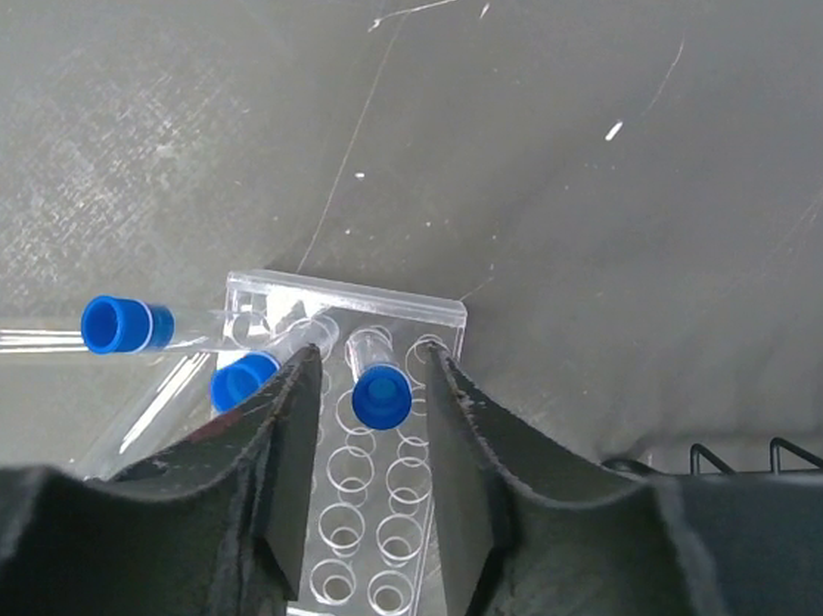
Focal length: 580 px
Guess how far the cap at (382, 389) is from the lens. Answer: Roughly 0.125 metres.
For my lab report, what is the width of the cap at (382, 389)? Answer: It measures about 0.013 metres.
